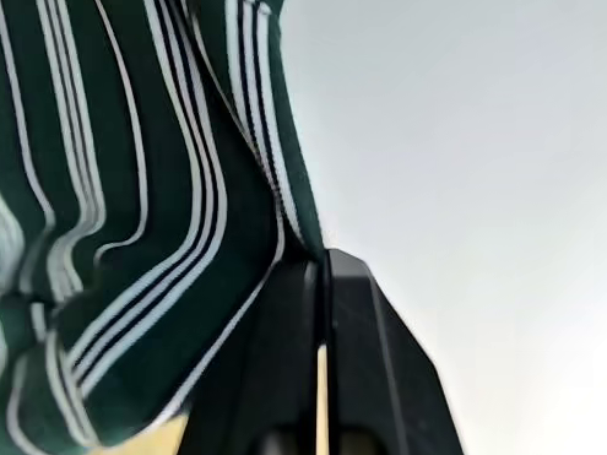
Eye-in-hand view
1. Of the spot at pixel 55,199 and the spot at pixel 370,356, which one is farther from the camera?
the spot at pixel 55,199
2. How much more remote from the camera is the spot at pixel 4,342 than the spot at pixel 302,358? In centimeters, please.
~8.8 centimeters
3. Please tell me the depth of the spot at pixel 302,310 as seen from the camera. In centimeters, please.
~6.3 centimeters
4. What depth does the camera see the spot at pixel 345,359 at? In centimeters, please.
~6.2 centimeters
